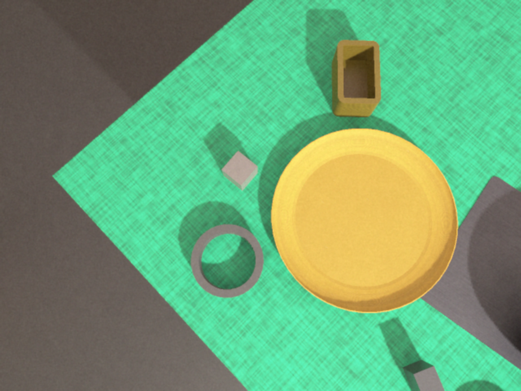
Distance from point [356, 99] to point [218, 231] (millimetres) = 262mm
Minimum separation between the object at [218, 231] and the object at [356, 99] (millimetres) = 217mm
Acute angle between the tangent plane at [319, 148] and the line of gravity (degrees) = 66 deg
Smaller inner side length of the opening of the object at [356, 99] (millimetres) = 44mm
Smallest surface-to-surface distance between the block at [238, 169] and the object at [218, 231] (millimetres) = 53mm
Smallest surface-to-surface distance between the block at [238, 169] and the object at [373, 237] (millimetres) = 34mm
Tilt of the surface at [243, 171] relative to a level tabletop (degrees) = 0 deg
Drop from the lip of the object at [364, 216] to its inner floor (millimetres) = 15mm
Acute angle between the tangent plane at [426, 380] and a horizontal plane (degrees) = 0 deg
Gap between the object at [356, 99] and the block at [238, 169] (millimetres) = 145mm
